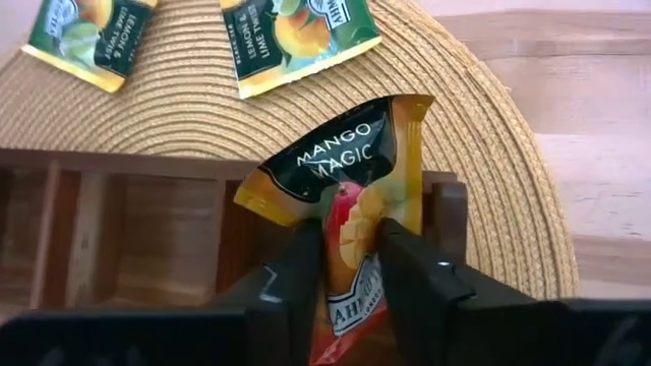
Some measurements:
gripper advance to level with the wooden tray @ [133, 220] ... 6 cm.
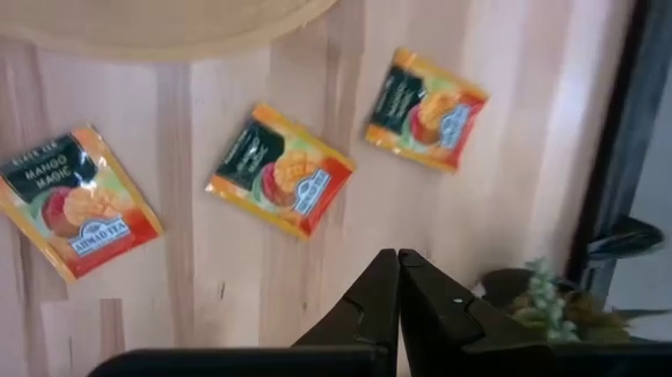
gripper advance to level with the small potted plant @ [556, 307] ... 12 cm.
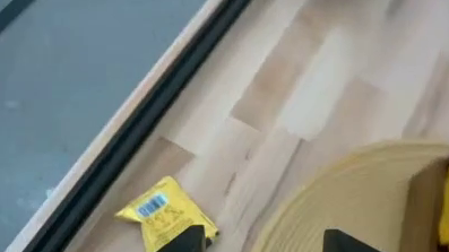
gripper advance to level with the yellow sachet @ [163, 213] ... 19 cm.
